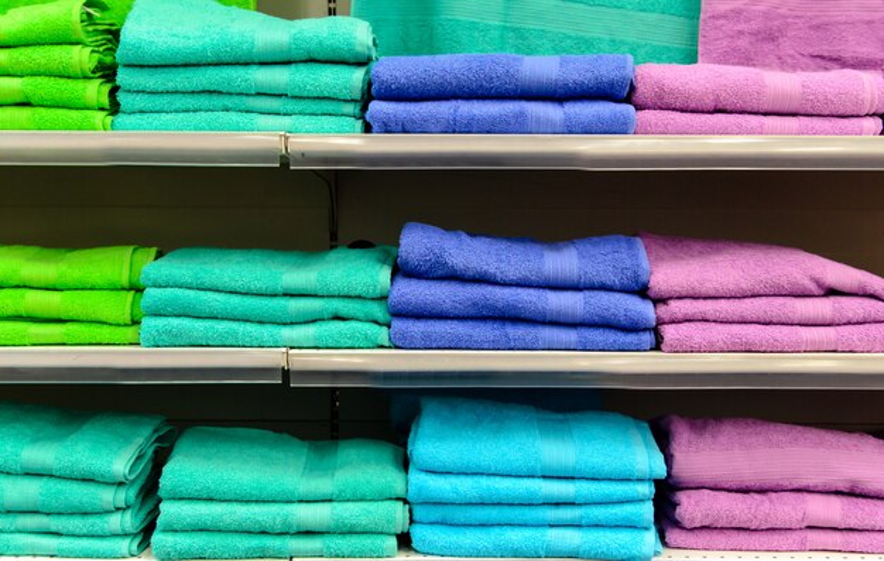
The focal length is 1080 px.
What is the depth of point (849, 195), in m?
1.75
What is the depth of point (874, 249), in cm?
175.2
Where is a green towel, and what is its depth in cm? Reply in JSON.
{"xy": [278, 467], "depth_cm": 147.6}
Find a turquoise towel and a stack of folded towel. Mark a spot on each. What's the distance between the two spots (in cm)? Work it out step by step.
Turquoise towel: pixel (277, 272), depth ≈ 145.2 cm
Stack of folded towel: pixel (520, 294), depth ≈ 142.7 cm
Difference in the image plane ≈ 32.6 cm
Depth difference = 145.2 - 142.7 = 2.5 cm
Straight-line distance = √(difference in the image plane² + depth difference²) = √(32.6² + 2.5²) = 32.7 cm
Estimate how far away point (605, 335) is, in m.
1.44
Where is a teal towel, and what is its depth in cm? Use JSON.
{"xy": [253, 79], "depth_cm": 142.9}
